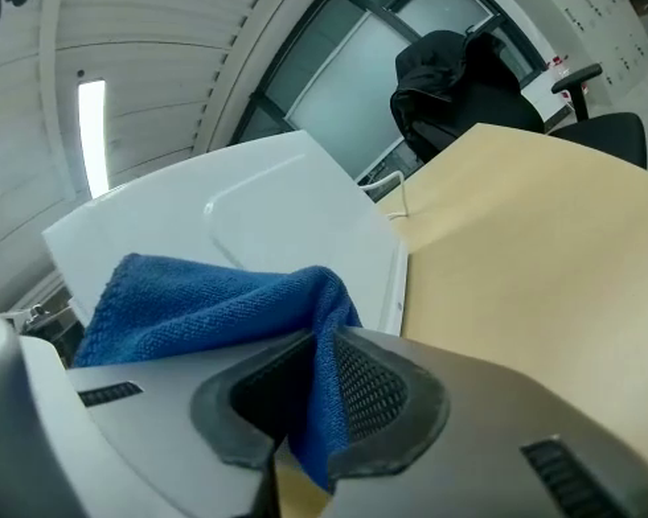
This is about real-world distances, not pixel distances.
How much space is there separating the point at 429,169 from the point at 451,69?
18.35 inches

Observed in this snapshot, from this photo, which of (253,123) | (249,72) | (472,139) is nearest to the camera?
(472,139)

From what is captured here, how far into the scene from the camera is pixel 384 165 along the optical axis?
2227mm

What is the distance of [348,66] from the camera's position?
62.79 inches

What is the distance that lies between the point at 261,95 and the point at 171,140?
139.2 centimetres

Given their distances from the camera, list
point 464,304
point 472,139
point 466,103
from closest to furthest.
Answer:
point 464,304, point 472,139, point 466,103

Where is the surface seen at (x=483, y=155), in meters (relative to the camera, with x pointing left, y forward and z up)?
(-0.329, 0.308, 0.201)

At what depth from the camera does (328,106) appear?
1970mm

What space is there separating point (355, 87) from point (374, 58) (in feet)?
1.294

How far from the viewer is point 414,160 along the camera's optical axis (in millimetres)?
2050

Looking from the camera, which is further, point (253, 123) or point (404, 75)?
point (253, 123)

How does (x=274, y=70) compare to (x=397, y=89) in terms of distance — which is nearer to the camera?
(x=397, y=89)

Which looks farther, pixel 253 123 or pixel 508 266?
pixel 253 123

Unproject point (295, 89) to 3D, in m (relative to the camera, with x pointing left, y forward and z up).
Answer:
(0.366, 1.968, 2.130)

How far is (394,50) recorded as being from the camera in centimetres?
133.3

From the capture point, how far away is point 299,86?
193.1 cm

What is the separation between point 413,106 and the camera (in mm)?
553

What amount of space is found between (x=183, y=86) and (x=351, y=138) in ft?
6.859

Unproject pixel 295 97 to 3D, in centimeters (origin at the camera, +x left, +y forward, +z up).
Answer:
(37.0, 203.9, 205.6)

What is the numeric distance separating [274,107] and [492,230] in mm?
2945

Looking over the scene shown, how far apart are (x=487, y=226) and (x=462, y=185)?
158 millimetres

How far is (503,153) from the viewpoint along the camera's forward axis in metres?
0.248

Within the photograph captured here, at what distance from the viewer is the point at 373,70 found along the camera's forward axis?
1547 millimetres
